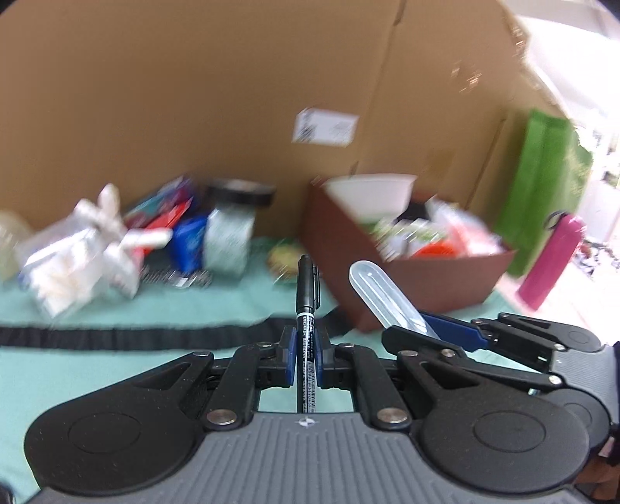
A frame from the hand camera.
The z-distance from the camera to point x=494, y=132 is 429mm.
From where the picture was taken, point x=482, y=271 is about 328mm away.
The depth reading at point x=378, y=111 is 335mm.
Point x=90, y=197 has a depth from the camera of 267mm.
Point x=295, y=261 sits 352mm from the camera.
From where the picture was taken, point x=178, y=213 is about 290mm away.
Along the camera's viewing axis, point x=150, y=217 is 299mm out.
